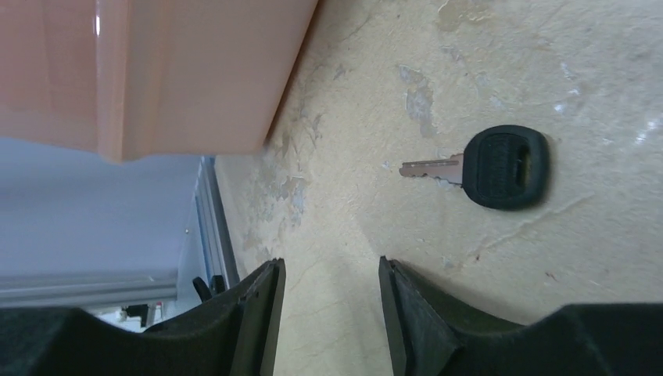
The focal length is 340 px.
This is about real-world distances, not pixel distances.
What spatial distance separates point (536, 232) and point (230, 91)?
0.205 metres

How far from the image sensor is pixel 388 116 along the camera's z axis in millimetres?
162

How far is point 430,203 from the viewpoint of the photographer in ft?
0.453

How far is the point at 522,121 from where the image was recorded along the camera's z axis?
0.107 meters

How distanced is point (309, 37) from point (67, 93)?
0.155 metres

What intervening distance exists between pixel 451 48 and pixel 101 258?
0.656 metres

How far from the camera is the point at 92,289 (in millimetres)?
586

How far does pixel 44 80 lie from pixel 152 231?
434 mm

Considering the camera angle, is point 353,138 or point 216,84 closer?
point 353,138

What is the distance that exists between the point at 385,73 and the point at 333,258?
10.5cm

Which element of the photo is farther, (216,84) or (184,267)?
(184,267)

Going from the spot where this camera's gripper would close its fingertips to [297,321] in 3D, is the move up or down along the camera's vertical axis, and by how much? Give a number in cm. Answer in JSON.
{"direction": "down", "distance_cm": 6.3}

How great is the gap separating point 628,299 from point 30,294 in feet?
2.430

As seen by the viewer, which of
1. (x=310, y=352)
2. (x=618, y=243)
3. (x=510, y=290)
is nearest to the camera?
(x=618, y=243)

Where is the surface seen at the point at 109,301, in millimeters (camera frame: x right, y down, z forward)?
(-403, 191, 592)

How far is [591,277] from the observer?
0.293 feet

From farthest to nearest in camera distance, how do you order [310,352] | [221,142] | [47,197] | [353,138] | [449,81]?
[47,197] → [221,142] → [310,352] → [353,138] → [449,81]

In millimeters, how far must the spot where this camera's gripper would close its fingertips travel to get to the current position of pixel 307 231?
80

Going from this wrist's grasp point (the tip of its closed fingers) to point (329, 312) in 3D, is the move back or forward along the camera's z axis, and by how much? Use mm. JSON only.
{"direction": "forward", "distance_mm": 51}

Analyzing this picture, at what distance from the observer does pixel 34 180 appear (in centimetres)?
44.2

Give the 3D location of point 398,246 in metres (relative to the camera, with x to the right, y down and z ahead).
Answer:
(0.027, 0.024, 0.153)

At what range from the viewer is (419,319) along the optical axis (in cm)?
8.0

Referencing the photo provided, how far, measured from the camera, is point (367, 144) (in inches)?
6.89

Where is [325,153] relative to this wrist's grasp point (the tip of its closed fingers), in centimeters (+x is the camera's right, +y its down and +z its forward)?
(-0.6, -5.0, 6.2)

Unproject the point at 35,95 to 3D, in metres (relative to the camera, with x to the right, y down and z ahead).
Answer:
(-0.179, -0.057, 0.199)

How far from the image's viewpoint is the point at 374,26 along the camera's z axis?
0.572 ft

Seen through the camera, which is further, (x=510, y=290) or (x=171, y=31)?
(x=171, y=31)
